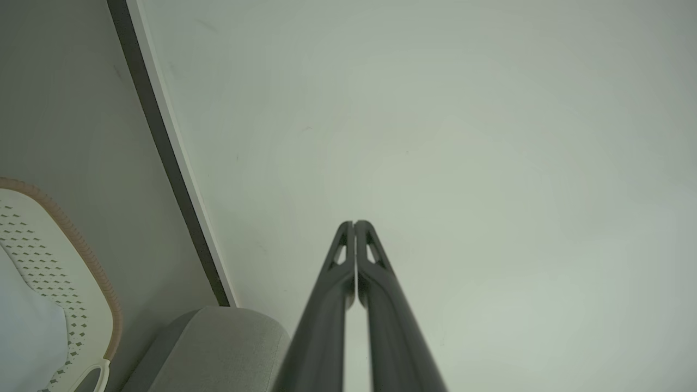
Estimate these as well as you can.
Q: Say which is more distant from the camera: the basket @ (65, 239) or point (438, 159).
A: Point (438, 159)
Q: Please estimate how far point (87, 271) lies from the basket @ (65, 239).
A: 0.057 m
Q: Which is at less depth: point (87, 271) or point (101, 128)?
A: Point (87, 271)
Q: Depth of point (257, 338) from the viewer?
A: 0.623 m
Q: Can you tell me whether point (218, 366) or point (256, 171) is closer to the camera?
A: Point (218, 366)
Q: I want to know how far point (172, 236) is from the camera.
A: 0.733 m
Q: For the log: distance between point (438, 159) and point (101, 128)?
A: 0.734 m
